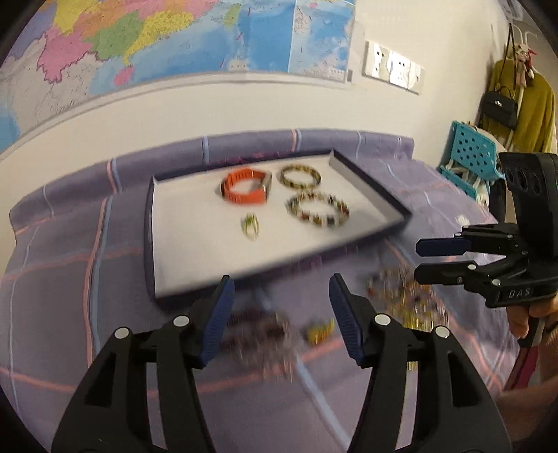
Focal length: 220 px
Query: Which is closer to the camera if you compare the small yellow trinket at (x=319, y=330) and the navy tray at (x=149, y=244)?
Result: The small yellow trinket
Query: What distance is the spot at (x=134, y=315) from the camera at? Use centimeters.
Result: 14.0 centimeters
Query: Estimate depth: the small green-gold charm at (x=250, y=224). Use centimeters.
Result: 23.4 centimeters
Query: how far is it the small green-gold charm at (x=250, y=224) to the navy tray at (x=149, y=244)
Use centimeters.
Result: 10.9 centimeters
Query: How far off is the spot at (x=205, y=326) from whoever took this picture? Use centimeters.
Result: 7.3 centimeters
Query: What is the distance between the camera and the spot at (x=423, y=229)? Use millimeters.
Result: 263 millimeters
